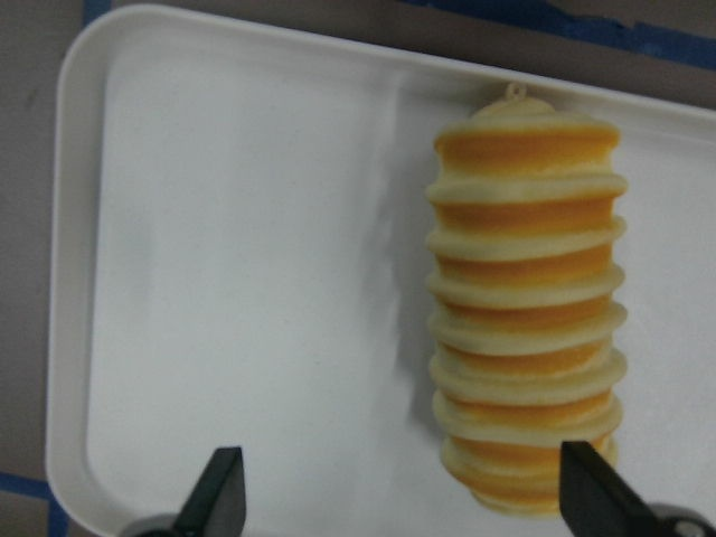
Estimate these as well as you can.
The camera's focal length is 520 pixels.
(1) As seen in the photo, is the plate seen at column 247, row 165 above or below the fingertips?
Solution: above
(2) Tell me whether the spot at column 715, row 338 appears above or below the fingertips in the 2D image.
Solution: above
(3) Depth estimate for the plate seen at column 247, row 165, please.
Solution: roughly 7.7 inches
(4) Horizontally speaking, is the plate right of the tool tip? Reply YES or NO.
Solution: NO
